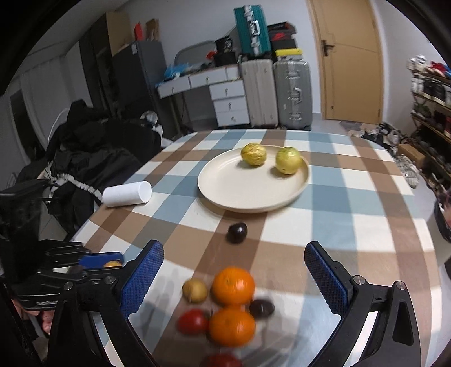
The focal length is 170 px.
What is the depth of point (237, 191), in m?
0.31
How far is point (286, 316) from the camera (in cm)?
14.1
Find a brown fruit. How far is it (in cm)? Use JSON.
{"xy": [195, 290], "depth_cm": 15.8}
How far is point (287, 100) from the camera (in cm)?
152.4
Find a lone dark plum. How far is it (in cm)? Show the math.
Location: (237, 232)
Endpoints: (236, 223), (236, 244)
Apparent span = 244 - 223 = 21 px
Actual span ≈ 2.9 cm
Depth = focal length × actual span / apparent span = 170 × 2.9 / 21 = 23.5 cm
